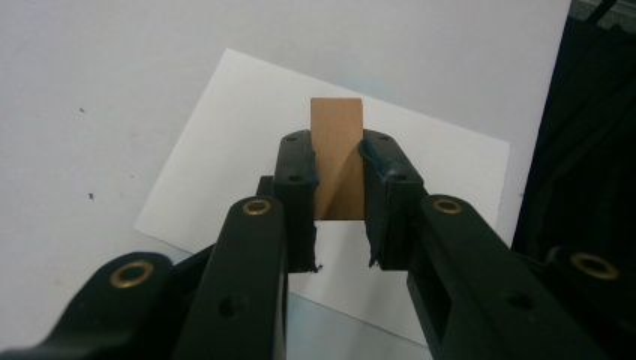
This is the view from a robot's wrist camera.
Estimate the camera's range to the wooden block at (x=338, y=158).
About 4.1 inches.
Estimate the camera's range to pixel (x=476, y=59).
About 6.6 inches.
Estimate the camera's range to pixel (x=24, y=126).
About 6.1 inches.
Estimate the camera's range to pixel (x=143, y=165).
About 5.9 inches.
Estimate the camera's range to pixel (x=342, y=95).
About 6.3 inches.
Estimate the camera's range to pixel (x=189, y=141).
About 6.0 inches.
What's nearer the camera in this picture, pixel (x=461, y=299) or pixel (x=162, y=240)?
Pixel (x=461, y=299).
